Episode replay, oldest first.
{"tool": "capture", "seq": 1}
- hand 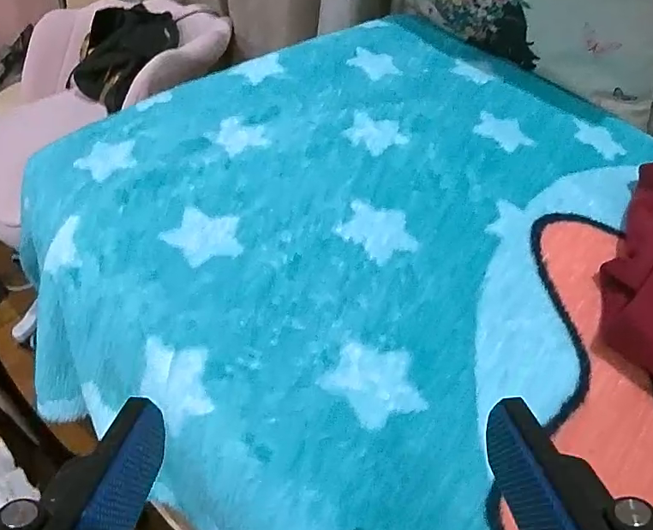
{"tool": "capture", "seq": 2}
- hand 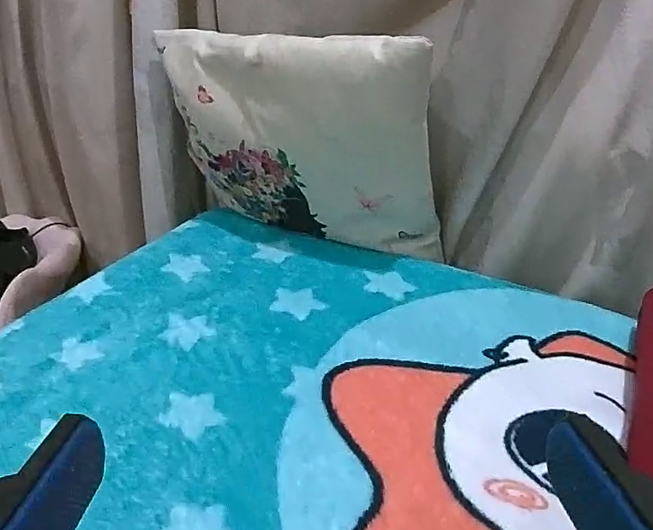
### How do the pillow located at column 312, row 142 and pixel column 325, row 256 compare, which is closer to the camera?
pillow located at column 312, row 142

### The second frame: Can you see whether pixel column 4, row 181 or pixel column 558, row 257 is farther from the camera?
pixel column 4, row 181

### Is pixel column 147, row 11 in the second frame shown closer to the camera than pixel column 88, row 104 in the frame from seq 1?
Yes.

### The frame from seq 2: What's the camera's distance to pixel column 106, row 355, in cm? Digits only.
46.4

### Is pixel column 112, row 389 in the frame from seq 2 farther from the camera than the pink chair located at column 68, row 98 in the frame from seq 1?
No.

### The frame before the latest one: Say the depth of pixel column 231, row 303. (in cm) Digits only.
30.6

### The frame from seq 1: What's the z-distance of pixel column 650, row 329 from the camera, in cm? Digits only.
26.2

